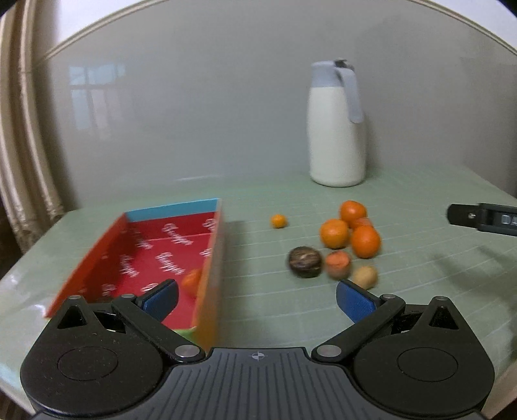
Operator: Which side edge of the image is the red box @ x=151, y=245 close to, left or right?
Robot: left
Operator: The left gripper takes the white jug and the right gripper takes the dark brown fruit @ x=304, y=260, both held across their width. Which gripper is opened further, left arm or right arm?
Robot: left arm
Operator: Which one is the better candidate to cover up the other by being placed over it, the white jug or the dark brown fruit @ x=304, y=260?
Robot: the white jug
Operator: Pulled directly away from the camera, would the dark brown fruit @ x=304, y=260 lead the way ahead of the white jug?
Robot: no
